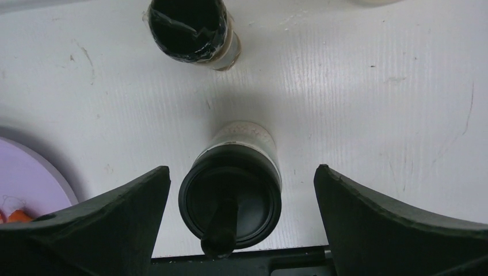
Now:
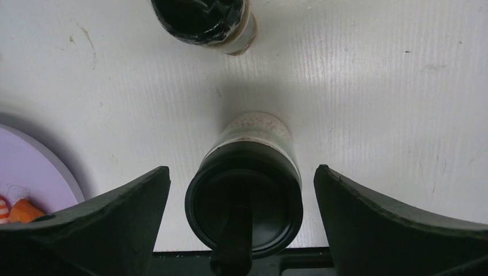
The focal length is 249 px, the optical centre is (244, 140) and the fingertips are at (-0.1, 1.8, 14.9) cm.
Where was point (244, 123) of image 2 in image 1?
[231, 130]
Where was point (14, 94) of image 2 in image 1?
[14, 109]
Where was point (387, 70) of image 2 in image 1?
[356, 82]
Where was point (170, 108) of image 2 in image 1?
[163, 119]
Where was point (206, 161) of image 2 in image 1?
[197, 161]
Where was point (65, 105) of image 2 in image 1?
[63, 118]
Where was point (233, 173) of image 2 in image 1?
[219, 169]
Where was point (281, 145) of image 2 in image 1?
[264, 148]
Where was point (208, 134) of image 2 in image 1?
[198, 143]
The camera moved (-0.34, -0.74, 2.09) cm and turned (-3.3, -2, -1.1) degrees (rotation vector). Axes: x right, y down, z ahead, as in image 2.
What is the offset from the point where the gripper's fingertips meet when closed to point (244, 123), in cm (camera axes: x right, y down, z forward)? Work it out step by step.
Match in image 1: (231, 130)
Lens distortion: small
Without the rotation = (231, 130) rotated by (3.3, 2, 1.1) degrees = (240, 115)
Shift in y = 115 - 123 = -8 px, too small to triangulate
Estimated depth ≈ 19.3 cm
Right of the camera = (x - centre x) * depth / focal length = (244 - 244) * 19.3 / 249 = 0.0 cm
Down from the camera = (y - centre y) * depth / focal length = (123 - 140) * 19.3 / 249 = -1.3 cm
Offset = (right, down, depth) - fingertips = (0.0, -1.3, 19.3) - (-0.1, 1.8, 14.9) = (0.1, -3.1, 4.4) cm
If I closed now, would that point be between the fingertips? no
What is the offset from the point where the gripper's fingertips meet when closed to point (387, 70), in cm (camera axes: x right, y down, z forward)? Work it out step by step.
Match in image 1: (356, 82)
Lens distortion: small
Without the rotation = (356, 82) rotated by (3.3, 2, 1.1) degrees = (370, 68)
Shift in x = 370 - 387 = -17 px
Pixels from centre = 370 - 244 = 126 px
Depth = (focal length * move right - pixels from centre * move ahead) / shift = (249 * (-0.34) - 126 * 2.09) / (-17) = (-84.66 - 263.34) / (-17) = -348 / (-17) = 20.5 cm
Right of the camera = (x - centre x) * depth / focal length = (387 - 244) * 20.5 / 249 = 11.8 cm
Down from the camera = (y - centre y) * depth / focal length = (70 - 140) * 20.5 / 249 = -5.8 cm
Offset = (right, down, depth) - fingertips = (11.8, -5.8, 20.5) - (-0.1, 1.8, 14.9) = (11.9, -7.6, 5.6) cm
If I closed now, would that point be between the fingertips? no
